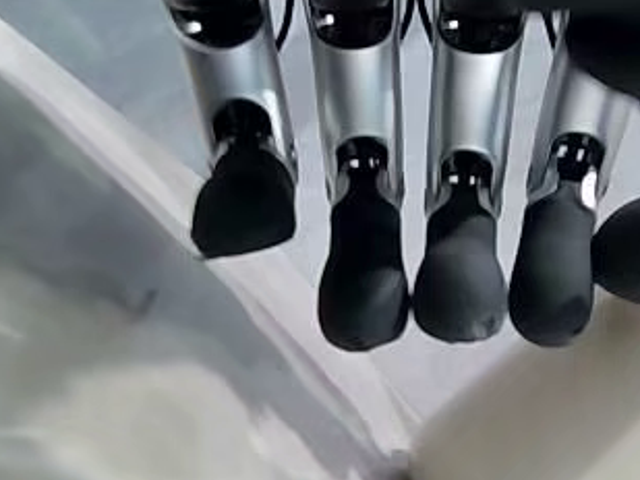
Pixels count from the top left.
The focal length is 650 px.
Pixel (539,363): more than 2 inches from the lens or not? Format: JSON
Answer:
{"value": true}
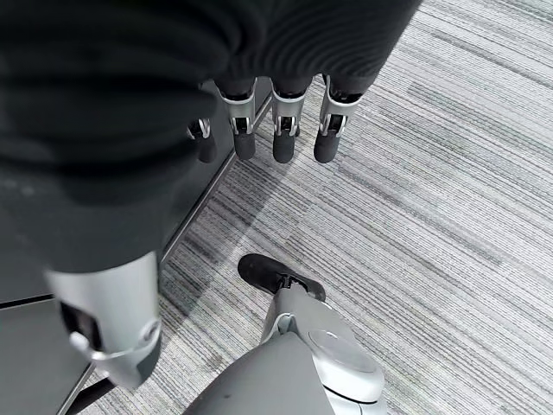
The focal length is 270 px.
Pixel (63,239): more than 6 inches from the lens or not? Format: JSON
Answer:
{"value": false}
